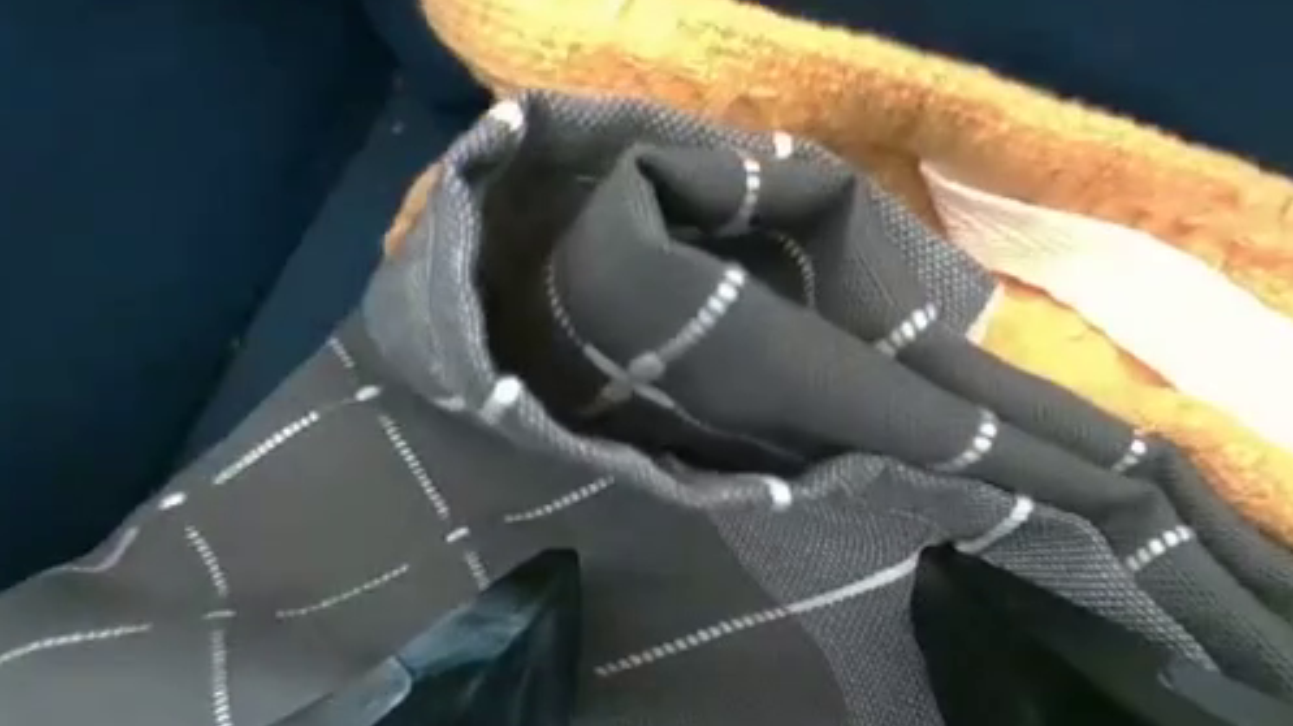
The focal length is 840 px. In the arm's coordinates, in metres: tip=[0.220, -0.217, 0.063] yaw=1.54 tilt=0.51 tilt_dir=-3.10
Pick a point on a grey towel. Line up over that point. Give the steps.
Grey towel: pixel (703, 508)
Going straight down, the gripper lands at: (751, 594)
Gap right in the picture: about -0.006 m
Gap up in the picture: about 0.011 m
Picture right, in the arm's axes = (cos(yaw), sin(yaw)) = (cos(1.54), sin(1.54)) = (0.031, 1.000)
Picture up, in the arm's axes = (-sin(yaw), cos(yaw)) = (-1.000, 0.031)
Move = gap right * picture right + gap up * picture up = -0.006 * (0.031, 1.000) + 0.011 * (-1.000, 0.031) = (-0.011, -0.006) m
Target = tip + move = (0.220, -0.217) + (-0.011, -0.006) = (0.209, -0.223) m
Distance to move = sqrt((-0.011)^2 + (-0.006)^2) = 0.013 m
Already lined up (within 0.02 m)? 0.013 < 0.02, so yes
